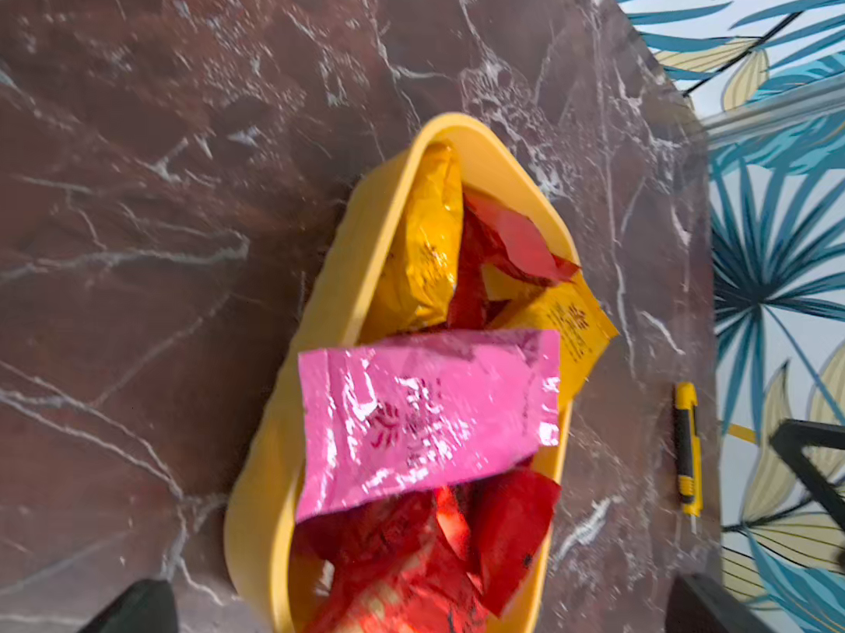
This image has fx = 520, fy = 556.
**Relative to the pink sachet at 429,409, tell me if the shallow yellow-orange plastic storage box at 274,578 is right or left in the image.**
left

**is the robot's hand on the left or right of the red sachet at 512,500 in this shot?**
left

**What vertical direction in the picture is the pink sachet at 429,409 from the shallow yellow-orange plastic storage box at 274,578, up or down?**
up

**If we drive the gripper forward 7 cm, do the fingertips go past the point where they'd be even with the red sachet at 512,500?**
no

